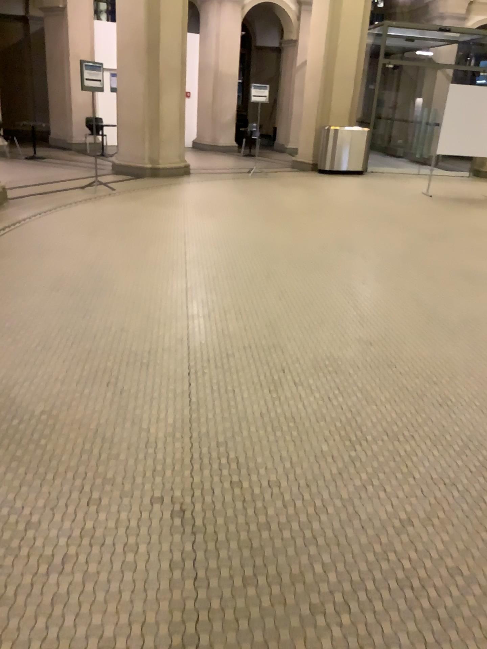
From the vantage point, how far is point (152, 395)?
9.30 ft

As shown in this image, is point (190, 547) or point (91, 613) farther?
point (190, 547)

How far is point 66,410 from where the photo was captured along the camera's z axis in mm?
2635

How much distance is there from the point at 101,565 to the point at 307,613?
0.68 meters

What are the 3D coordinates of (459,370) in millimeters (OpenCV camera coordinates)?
(1325, 323, 3324)

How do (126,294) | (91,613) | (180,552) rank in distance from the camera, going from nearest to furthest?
(91,613) → (180,552) → (126,294)

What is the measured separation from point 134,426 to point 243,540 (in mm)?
860

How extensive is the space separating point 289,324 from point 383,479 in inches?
66.4

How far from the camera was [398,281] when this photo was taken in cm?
488

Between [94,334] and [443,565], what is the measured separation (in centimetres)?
242

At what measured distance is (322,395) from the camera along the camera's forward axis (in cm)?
294

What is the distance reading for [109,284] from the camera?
438 centimetres

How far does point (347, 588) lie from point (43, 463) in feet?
4.23

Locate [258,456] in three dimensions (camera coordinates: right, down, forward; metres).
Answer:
(0.07, 0.61, 2.40)

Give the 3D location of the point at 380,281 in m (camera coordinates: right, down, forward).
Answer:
(1.23, -0.32, 4.84)

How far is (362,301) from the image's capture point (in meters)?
4.34

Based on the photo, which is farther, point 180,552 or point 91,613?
point 180,552

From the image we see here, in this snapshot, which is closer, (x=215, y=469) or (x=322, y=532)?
(x=322, y=532)

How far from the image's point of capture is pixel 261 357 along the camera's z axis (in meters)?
3.33

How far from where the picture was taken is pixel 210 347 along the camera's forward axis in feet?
11.2

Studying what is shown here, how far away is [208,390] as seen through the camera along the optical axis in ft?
9.59

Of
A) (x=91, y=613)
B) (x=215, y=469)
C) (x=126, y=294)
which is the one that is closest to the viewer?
(x=91, y=613)

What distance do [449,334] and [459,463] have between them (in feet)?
5.21
